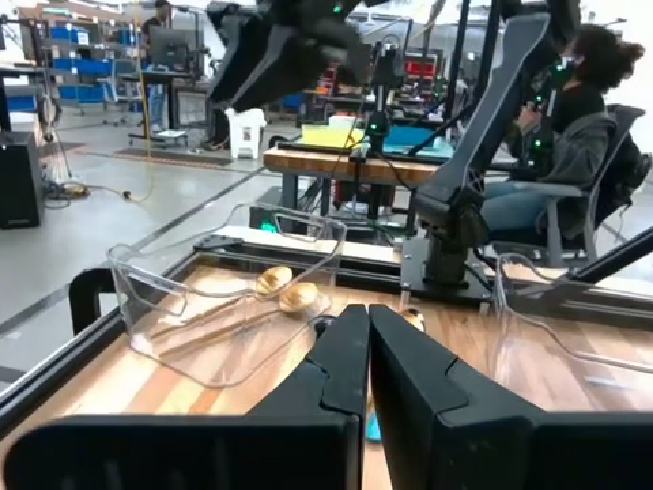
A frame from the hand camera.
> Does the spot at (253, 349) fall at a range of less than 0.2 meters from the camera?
No.
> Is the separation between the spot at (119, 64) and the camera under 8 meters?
Yes.
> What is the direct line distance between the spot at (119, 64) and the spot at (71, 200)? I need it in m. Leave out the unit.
2.342
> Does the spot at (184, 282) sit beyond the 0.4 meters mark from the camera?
Yes.
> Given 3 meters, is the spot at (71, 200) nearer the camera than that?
No.
